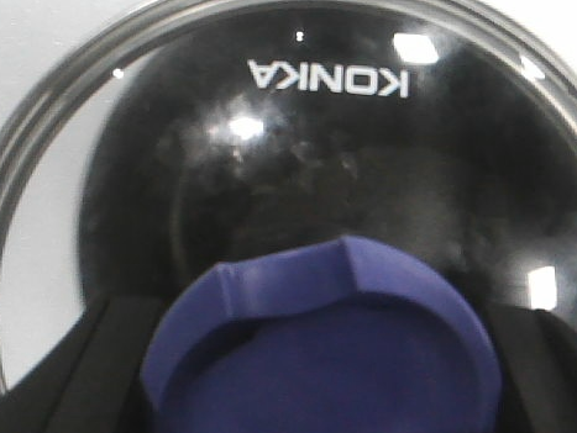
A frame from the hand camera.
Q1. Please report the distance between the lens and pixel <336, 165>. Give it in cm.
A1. About 17.4 cm.

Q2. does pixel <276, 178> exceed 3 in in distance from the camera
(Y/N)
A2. Y.

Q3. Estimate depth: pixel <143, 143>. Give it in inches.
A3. About 7.1 in.

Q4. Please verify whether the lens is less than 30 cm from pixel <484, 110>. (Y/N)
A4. Y.

